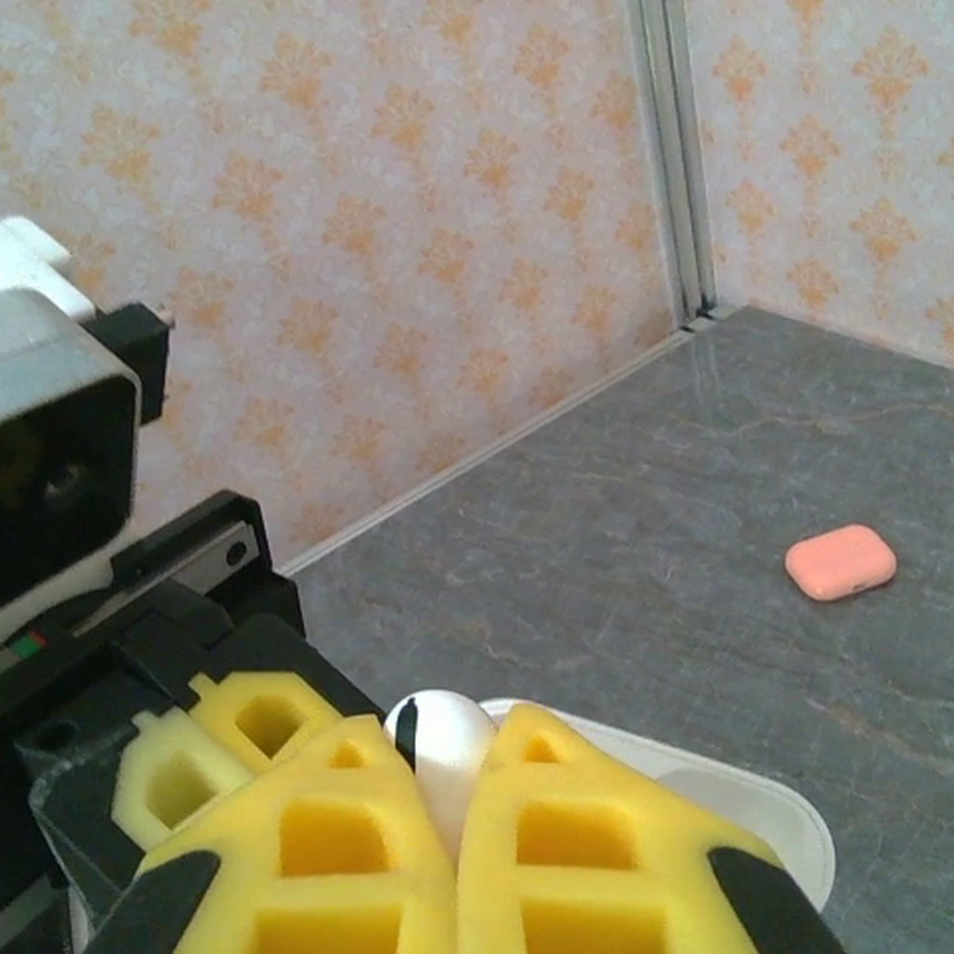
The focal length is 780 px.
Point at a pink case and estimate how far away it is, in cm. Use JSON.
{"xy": [841, 563], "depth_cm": 47.9}
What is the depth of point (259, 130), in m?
0.597
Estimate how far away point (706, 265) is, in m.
0.828
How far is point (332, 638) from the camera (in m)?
0.590
